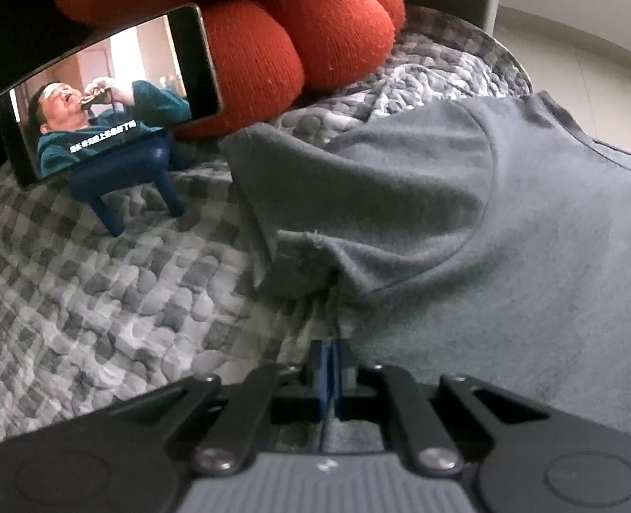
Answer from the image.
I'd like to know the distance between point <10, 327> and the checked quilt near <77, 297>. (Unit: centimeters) 7.6 cm
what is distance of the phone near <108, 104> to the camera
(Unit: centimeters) 20.9 cm
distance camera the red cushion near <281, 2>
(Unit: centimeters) 27.5 cm
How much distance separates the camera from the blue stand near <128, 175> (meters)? 0.225 m
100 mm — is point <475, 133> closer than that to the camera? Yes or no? No
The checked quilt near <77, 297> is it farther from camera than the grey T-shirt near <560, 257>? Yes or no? Yes
